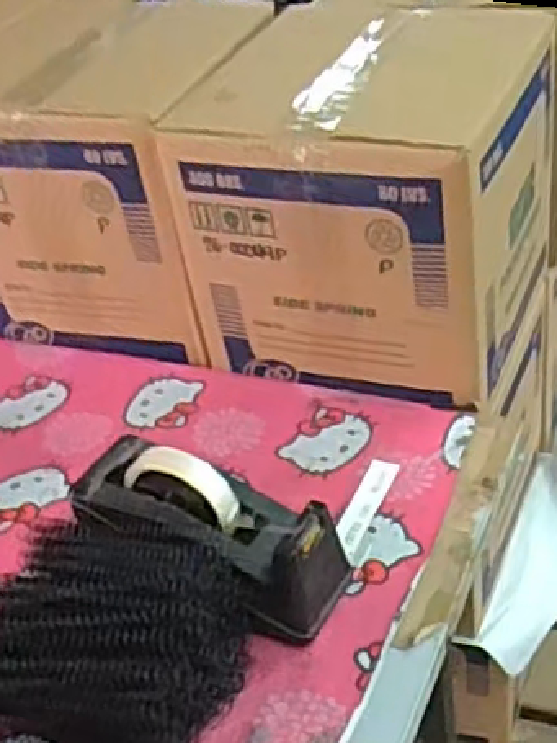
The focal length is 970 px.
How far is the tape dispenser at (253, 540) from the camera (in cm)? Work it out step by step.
Endpoints: (106, 449), (339, 601)
True span ≈ 20.7 cm
Span in the image = √((339 - 106)² + (601 - 449)²) = 278 px
Distance = focal length · true span / span in the image = 970 · 20.7 / 278 = 72.2 cm
